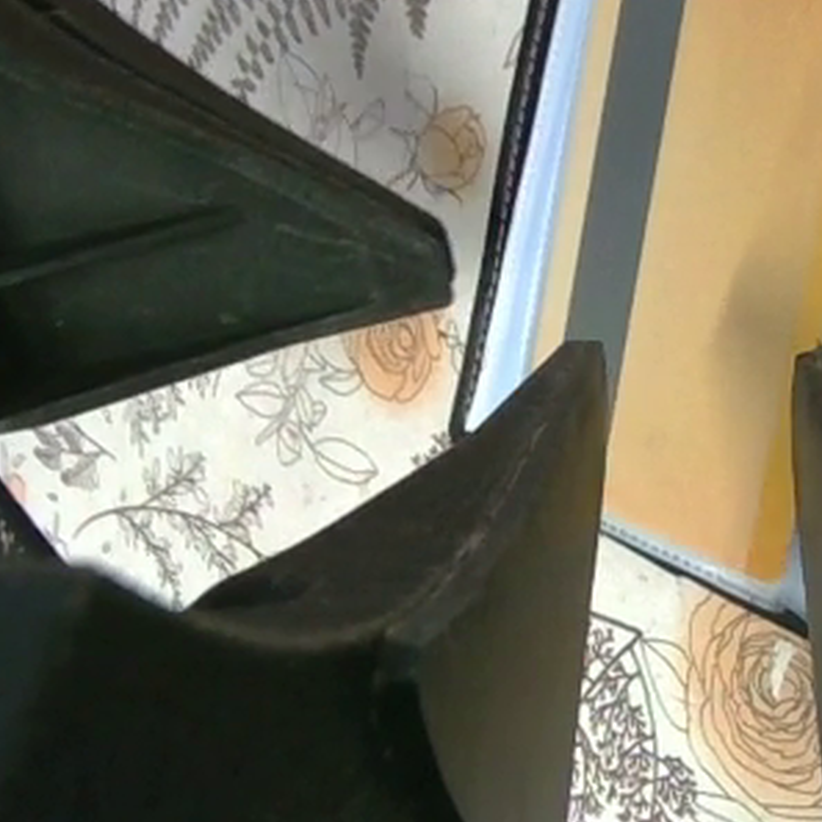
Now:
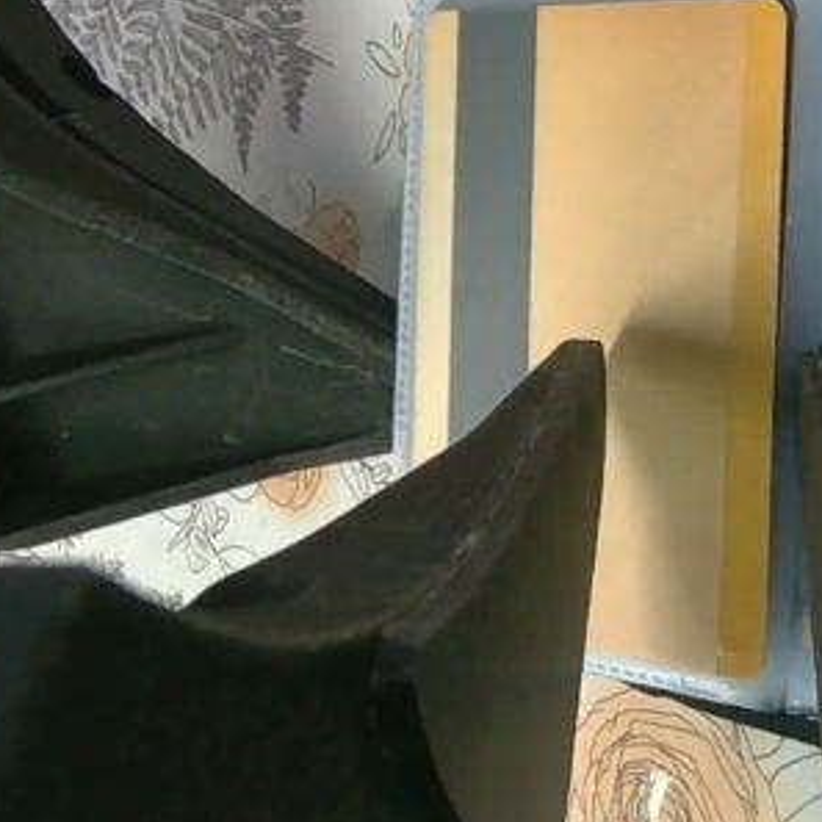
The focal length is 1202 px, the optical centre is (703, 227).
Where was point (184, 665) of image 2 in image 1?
on the gripper
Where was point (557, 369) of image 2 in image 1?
on the gripper
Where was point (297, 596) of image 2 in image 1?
on the gripper
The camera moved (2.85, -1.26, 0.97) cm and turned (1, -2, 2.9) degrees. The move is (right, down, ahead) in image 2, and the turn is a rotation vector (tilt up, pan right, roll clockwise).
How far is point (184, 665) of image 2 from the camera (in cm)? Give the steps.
Same point in image 1: it moves with the camera, so can't triangulate
Depth by eye ≈ 3.9 cm
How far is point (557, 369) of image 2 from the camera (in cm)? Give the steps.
Same point in image 1: it moves with the camera, so can't triangulate
Depth by eye ≈ 13.0 cm
